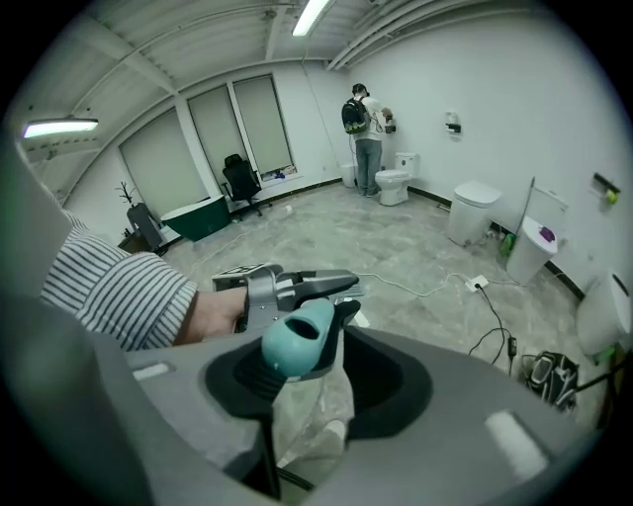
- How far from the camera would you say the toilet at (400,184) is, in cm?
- About 177.3 centimeters.
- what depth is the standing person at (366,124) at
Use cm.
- I'd estimate 160.2 centimeters.
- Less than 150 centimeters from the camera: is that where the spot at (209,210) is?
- No
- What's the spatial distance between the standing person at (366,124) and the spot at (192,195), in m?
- The distance is about 3.390 meters.
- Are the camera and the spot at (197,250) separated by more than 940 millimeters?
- Yes
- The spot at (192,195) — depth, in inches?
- The camera is 95.8 inches from the spot at (192,195).
